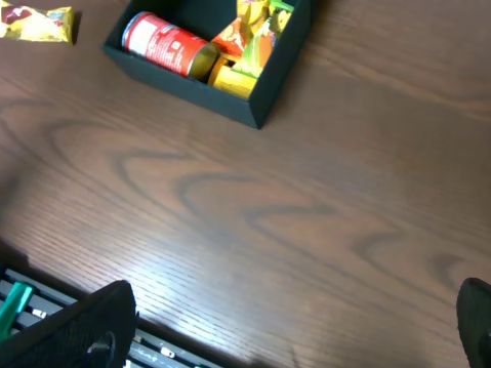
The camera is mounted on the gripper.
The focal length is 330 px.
> Depth reading at the red can? I need it in cm.
Close to 39.5 cm.
> What does the red can measure across? I need it in cm.
I'd put it at 5.2 cm.
> Whats the length of the red can
I need it in cm.
About 10.9 cm, I think.
